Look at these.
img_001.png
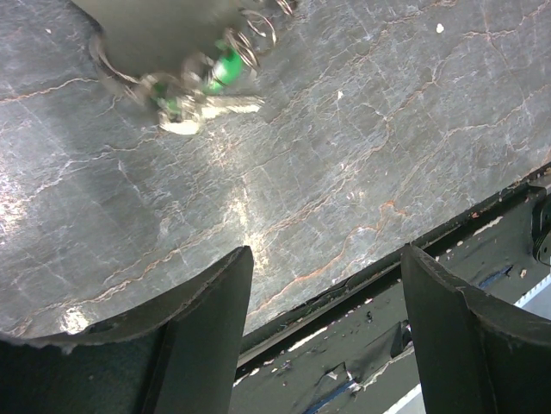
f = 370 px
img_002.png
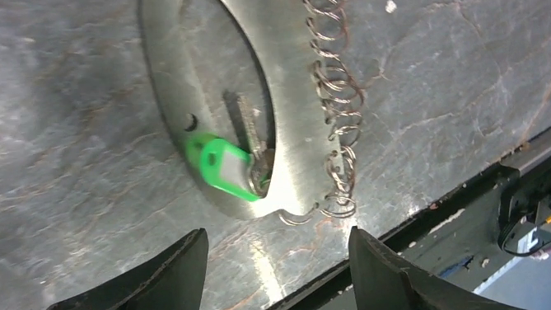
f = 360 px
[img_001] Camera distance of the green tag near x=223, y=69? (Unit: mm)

189mm

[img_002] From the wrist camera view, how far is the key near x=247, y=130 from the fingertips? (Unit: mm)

60mm

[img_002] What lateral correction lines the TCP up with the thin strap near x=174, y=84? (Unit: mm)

Left 45mm

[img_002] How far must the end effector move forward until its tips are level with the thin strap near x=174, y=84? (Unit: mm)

53mm

